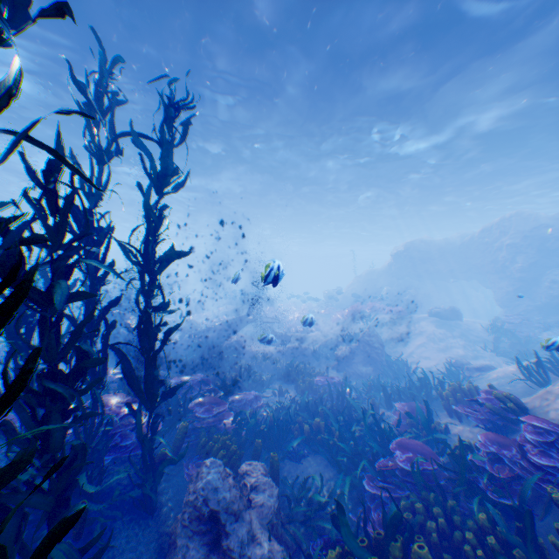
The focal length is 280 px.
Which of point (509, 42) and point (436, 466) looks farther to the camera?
point (509, 42)

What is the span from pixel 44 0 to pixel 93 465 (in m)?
12.4

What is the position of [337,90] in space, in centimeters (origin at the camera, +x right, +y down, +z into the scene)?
(249, -811, 1198)

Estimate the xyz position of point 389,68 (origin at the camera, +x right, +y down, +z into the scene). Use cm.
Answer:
(426, -813, 1077)

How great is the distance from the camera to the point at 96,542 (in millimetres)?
2830

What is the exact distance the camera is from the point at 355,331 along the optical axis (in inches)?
814

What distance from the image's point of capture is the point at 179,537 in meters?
4.02

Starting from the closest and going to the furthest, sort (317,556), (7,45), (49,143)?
(7,45) < (317,556) < (49,143)

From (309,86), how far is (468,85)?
21.7 feet

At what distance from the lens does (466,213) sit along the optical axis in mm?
32094

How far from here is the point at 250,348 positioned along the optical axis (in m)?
16.3

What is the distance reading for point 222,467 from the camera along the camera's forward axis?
4.45 m

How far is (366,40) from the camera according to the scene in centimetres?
955

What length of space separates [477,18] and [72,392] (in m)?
13.8

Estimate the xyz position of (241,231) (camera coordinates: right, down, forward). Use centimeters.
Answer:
(-587, -735, 4316)

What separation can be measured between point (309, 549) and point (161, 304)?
4.70 meters

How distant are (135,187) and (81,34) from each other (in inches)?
610

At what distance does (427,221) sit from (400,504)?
37.3m

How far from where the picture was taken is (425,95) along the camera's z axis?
484 inches

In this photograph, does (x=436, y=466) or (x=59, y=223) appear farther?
(x=436, y=466)

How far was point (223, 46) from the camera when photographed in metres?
9.80

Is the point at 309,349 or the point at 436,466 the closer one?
the point at 436,466

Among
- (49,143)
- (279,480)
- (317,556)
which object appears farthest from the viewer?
(49,143)
